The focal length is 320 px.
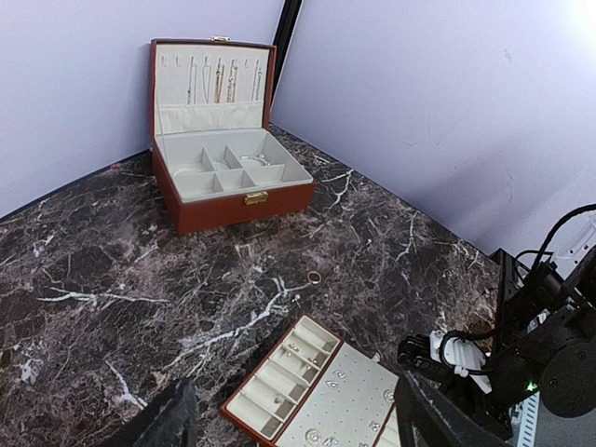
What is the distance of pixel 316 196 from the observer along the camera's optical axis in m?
0.598

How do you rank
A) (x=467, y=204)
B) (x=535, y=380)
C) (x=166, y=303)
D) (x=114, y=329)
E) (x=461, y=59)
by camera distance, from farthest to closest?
(x=467, y=204), (x=461, y=59), (x=166, y=303), (x=114, y=329), (x=535, y=380)

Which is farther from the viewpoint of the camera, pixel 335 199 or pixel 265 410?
pixel 335 199

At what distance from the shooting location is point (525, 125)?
52.1 centimetres

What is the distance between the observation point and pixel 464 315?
0.471 meters

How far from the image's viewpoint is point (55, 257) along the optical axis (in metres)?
0.344

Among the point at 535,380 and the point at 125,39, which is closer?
the point at 535,380

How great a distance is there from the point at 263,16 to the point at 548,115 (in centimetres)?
66.5

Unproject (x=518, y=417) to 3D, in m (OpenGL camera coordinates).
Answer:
(0.340, -0.287, -0.331)

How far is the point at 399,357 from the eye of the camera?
25.2 cm

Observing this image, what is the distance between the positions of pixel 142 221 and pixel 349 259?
1.062 ft

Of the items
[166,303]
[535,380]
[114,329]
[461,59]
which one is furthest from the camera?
[461,59]

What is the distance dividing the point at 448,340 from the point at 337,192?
417 mm

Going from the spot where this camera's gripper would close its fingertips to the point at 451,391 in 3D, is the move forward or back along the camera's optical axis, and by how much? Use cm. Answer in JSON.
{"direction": "forward", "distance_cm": 15.7}

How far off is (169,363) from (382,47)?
71.6 cm

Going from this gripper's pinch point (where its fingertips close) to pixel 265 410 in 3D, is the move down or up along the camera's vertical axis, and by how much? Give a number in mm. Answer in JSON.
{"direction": "down", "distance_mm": 127}

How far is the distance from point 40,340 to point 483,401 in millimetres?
454

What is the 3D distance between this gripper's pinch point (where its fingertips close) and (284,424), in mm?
225

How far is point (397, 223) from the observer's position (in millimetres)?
608

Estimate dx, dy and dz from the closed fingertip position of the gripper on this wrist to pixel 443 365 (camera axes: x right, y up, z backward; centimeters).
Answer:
(13.0, -6.7, -14.4)

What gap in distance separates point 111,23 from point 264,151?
37.3 centimetres

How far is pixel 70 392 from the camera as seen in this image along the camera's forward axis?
0.787 feet

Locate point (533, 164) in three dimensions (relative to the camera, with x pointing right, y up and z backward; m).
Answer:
(0.522, 0.130, -0.543)

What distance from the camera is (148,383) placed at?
0.918 feet

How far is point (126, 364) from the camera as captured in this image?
28.5 centimetres

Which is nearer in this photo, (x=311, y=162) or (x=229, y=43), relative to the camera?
(x=229, y=43)

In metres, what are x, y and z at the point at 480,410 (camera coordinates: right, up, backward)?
(0.169, -0.164, -0.216)
